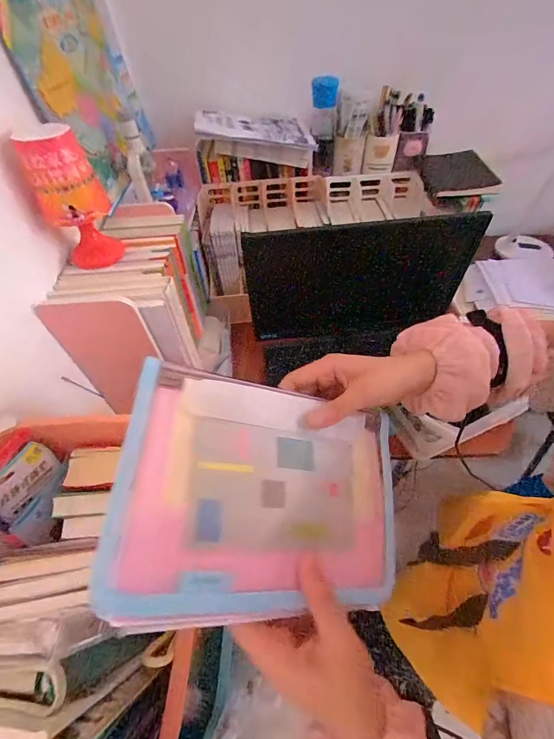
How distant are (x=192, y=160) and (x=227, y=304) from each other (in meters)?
0.374

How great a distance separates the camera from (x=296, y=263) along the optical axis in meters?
0.719

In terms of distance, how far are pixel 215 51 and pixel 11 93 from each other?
2.143 ft

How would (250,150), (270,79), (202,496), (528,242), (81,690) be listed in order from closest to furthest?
(202,496), (81,690), (250,150), (270,79), (528,242)

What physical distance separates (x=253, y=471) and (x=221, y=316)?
738 mm

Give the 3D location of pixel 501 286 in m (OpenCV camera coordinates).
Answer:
(0.799, -0.294, 1.197)

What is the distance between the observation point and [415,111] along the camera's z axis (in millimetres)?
918

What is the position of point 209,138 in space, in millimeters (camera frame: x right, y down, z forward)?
(-161, -554, 808)

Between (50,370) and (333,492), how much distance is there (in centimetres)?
50.9

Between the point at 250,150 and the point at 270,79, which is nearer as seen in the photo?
the point at 250,150

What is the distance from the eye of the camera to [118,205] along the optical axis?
68.4cm

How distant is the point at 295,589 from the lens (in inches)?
8.92

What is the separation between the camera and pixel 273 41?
0.799 metres

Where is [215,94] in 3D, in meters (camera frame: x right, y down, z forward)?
(-0.193, -0.867, 1.063)

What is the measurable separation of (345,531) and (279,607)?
0.079 metres

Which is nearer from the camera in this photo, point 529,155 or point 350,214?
point 350,214

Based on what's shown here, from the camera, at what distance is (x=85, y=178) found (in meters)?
0.479

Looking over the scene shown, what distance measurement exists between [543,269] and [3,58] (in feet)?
4.750

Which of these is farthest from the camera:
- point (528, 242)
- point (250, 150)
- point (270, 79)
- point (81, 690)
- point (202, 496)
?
point (528, 242)

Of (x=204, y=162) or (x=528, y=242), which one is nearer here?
(x=204, y=162)

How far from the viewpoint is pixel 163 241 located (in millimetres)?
617

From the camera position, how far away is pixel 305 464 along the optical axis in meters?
0.273

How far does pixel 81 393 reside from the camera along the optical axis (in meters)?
0.593
